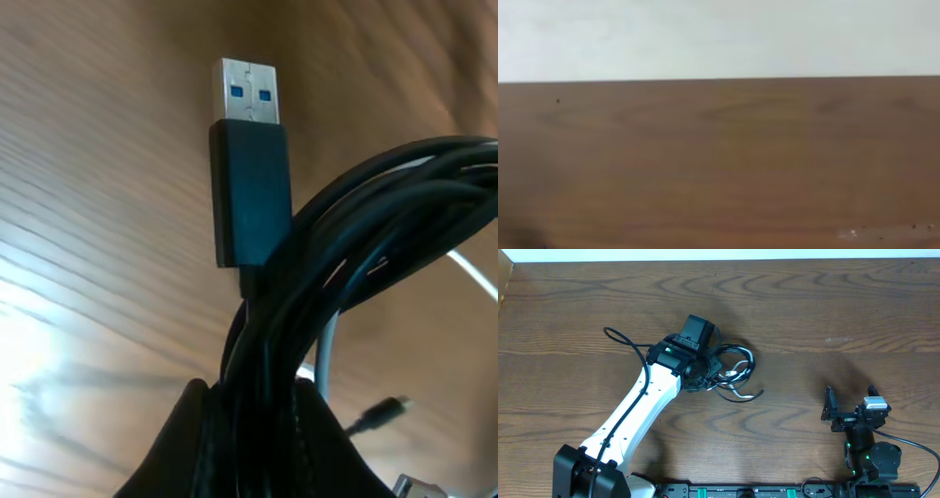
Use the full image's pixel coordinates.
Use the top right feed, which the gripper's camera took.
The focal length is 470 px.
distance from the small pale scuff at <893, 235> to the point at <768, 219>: 10 cm
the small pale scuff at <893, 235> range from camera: 33 cm
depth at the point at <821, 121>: 50 cm
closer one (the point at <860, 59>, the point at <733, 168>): The point at <733, 168>
